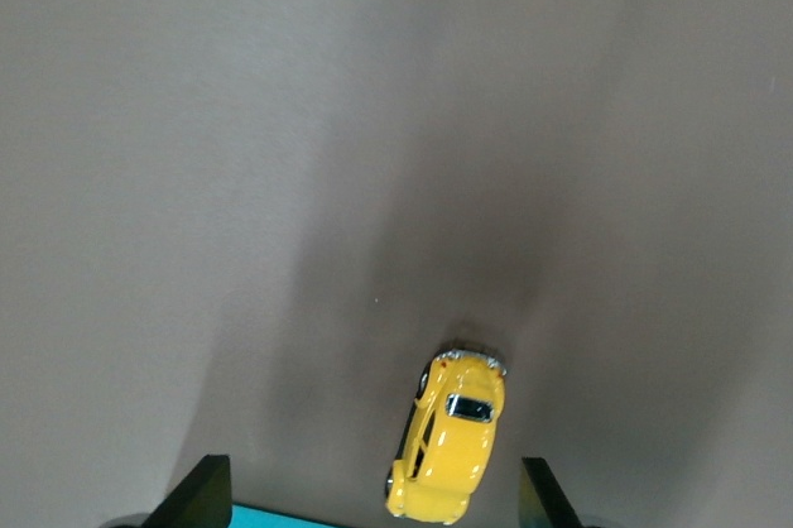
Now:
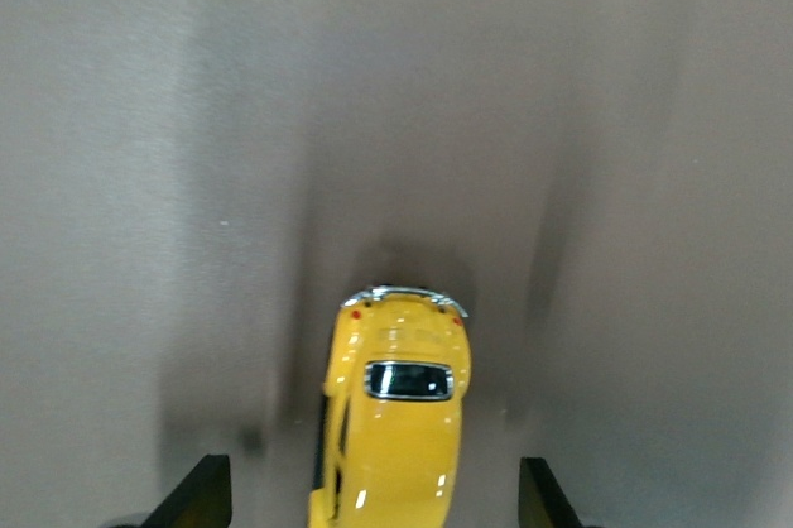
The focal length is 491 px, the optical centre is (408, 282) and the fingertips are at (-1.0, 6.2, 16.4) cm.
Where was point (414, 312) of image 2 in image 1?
[476, 368]
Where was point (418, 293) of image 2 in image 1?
[480, 357]
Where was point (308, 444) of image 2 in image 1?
[397, 431]
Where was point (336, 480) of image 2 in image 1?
[417, 457]
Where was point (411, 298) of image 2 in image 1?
[475, 359]
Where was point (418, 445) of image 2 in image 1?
[467, 445]
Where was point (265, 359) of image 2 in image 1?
[382, 378]
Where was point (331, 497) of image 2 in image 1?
[412, 465]
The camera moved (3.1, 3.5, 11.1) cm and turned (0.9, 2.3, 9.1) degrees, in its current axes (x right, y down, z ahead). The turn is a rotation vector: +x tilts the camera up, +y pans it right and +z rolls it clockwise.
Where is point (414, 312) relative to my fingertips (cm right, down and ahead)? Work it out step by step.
Same point in image 1: (476, 368)
Lens distortion: small
Corrected for the turn = (476, 368) rotated by (-0.9, -2.3, -9.1) degrees = (470, 365)
Disparity in x = 470 - 414 = 56 px
Pixels from centre = 470 - 408 = 62 px
Depth = (focal length × move right - pixels from centre × move ahead) / disparity = (491 × 3.1 - 62 × 11.1) / 56 = (1522.1 - 688.2) / 56 = 833.9 / 56 = 14.9 cm
Right of the camera = (x - centre x) × depth / focal length = (414 - 408) × 14.9 / 491 = 0.2 cm
Down from the camera = (y - centre y) × depth / focal length = (312 - 282) × 14.9 / 491 = 0.9 cm
Offset = (right, down, depth) - fingertips = (0.2, 0.9, 14.9) - (-1.0, 6.2, 16.4) = (1.2, -5.3, -1.5) cm
Between the fingers? no
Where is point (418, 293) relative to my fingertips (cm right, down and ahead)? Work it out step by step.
Same point in image 1: (480, 357)
Lens distortion: small
Corrected for the turn = (480, 357) rotated by (-0.9, -2.3, -9.1) degrees = (472, 354)
Disparity in y = 354 - 293 = 61 px
Pixels from centre = 354 - 282 = 72 px
Depth = (focal length × move down - pixels from centre × move ahead) / disparity = (491 × 3.5 - 72 × 11.1) / 61 = (1718.5 - 799.2) / 61 = 919.3 / 61 = 15.1 cm
Right of the camera = (x - centre x) × depth / focal length = (418 - 408) × 15.1 / 491 = 0.3 cm
Down from the camera = (y - centre y) × depth / focal length = (293 - 282) × 15.1 / 491 = 0.3 cm
Offset = (right, down, depth) - fingertips = (0.3, 0.3, 15.1) - (-1.0, 6.2, 16.4) = (1.3, -5.9, -1.3) cm
Between the fingers? no
